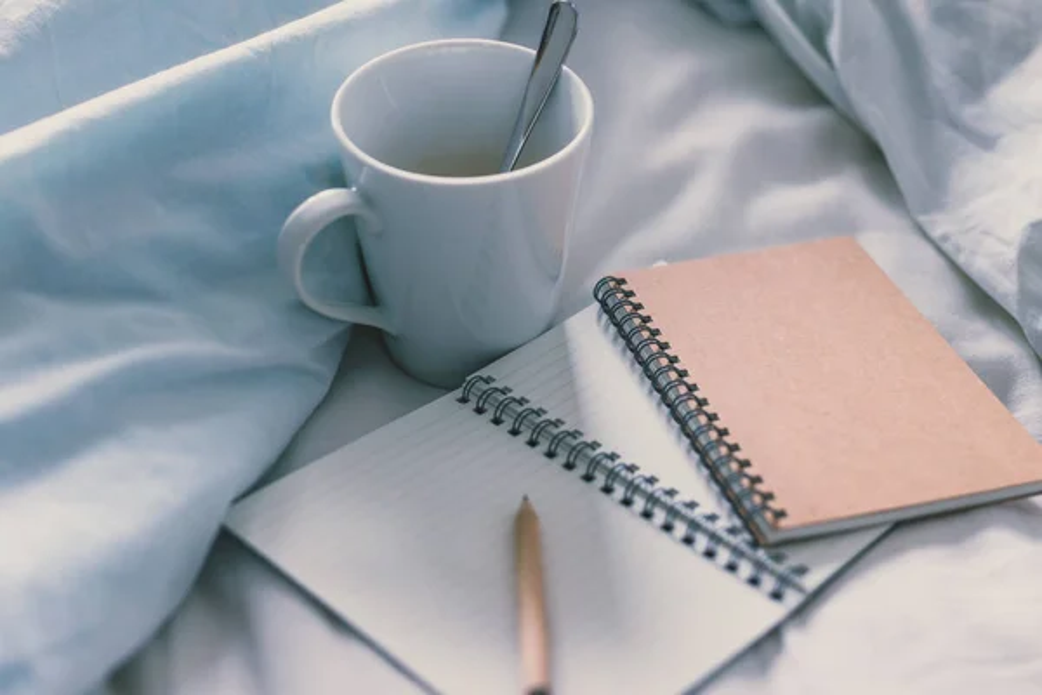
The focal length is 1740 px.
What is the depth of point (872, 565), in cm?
53.4
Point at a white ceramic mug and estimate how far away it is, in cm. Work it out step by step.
Position in the image: (448, 202)
Opposite edges: (431, 383), (466, 39)
Apparent size = √((466 - 431)² + (383 - 39)²) = 346 px
Actual size ≈ 11.5 cm
Depth = focal length × actual size / apparent size = 1740 × 11.5 / 346 = 57.8 cm
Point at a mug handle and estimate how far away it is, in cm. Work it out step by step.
Position in the image: (309, 231)
Opposite edges: (313, 195), (342, 320)
Apparent size = √((342 - 313)² + (320 - 195)²) = 128 px
Actual size ≈ 4.1 cm
Depth = focal length × actual size / apparent size = 1740 × 4.1 / 128 = 55.7 cm
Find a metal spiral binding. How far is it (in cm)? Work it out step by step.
Position in the image: (631, 487)
Opposite edges: (464, 383), (804, 591)
Apparent size = √((804 - 464)² + (591 - 383)²) = 399 px
Actual size ≈ 12.7 cm
Depth = focal length × actual size / apparent size = 1740 × 12.7 / 399 = 55.4 cm
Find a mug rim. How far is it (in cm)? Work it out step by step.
Position in the image: (452, 178)
Opposite edges: (330, 108), (591, 125)
Apparent size = √((591 - 330)² + (125 - 108)²) = 262 px
Actual size ≈ 8.7 cm
Depth = focal length × actual size / apparent size = 1740 × 8.7 / 262 = 57.8 cm
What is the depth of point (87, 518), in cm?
51.2
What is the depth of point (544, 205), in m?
0.558
